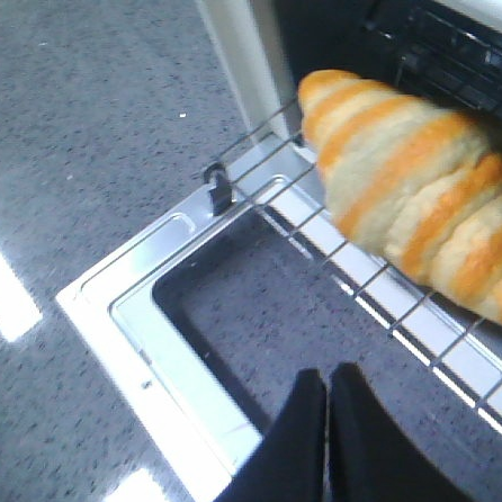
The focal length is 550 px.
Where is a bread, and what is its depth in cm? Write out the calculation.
Location: (418, 179)
Edges: (383, 256), (458, 111)
Apparent span = sqrt((458 - 383)**2 + (256 - 111)**2) = 163 px
True span ~ 6.6 cm
Distance = focal length * true span / apparent span = 550 * 6.6 / 163 = 22.3 cm
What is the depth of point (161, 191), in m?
0.378
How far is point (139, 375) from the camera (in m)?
0.272
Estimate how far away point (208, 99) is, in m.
0.420
